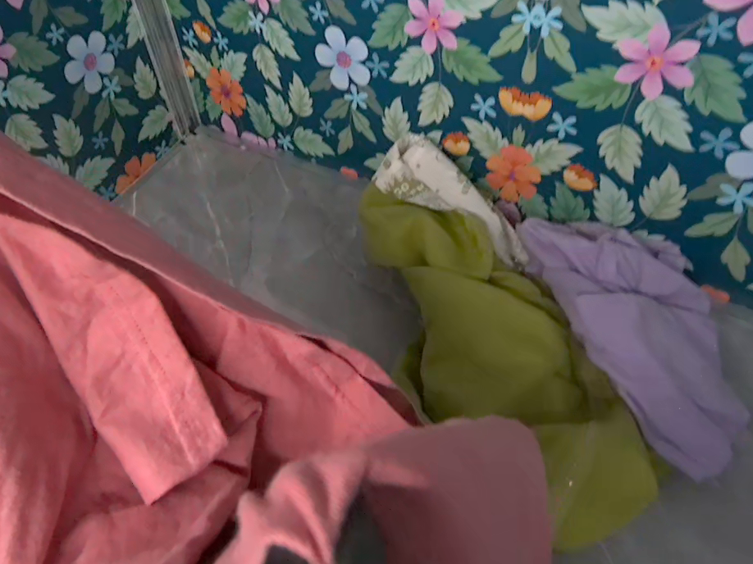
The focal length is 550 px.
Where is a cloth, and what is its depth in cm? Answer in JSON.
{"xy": [496, 357], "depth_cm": 50.4}
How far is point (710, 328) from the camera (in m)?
0.566
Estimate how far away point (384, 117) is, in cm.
79.0
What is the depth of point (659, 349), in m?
0.500
